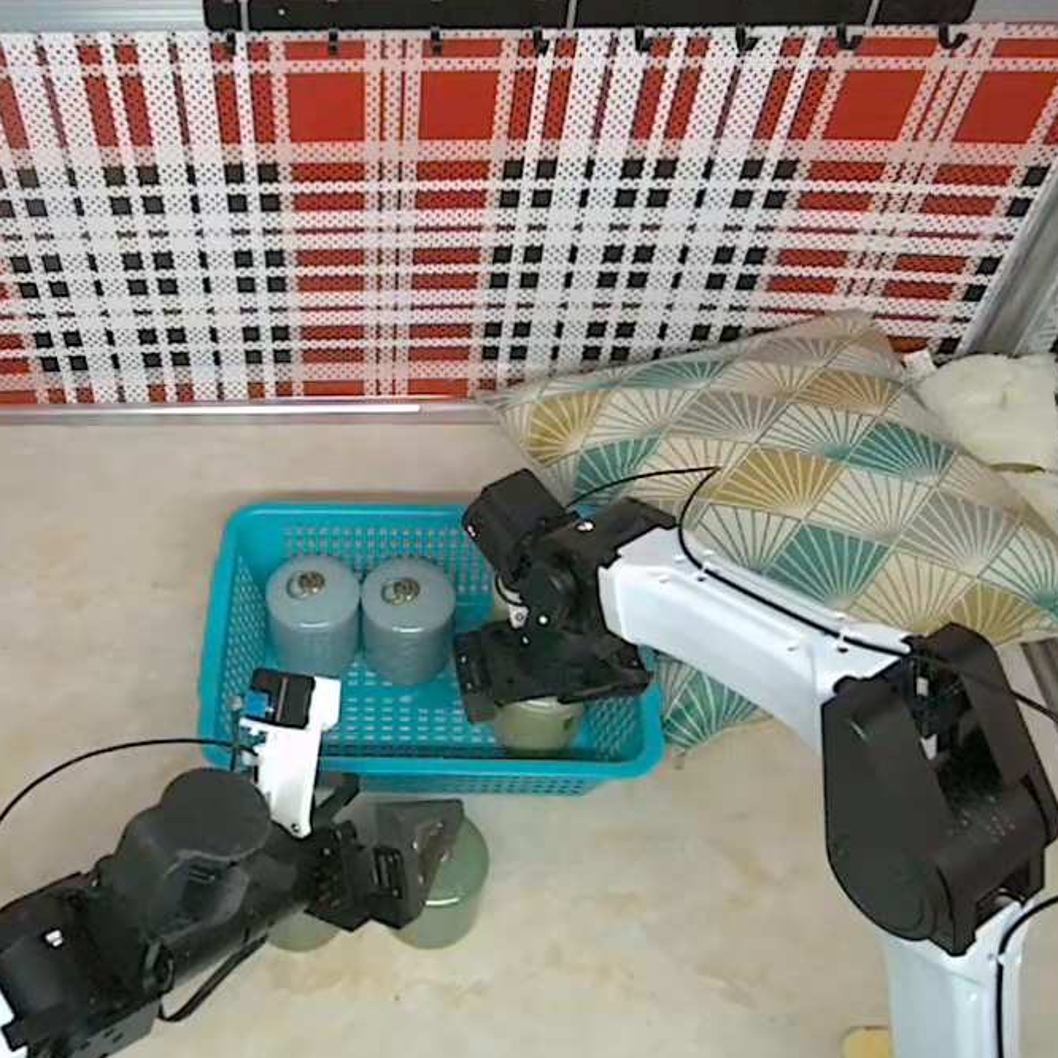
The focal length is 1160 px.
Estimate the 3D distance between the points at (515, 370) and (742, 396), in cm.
31.1
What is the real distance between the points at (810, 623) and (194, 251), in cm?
74.6
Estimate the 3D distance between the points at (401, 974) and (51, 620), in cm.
45.7
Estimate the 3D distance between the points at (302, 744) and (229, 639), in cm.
29.7
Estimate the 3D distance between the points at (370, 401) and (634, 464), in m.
0.388
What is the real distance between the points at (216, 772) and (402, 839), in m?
0.122
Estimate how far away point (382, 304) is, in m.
1.203
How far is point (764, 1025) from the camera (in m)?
0.848
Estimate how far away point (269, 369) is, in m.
1.269
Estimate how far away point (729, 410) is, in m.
1.008
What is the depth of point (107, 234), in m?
1.124
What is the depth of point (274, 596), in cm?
98.2
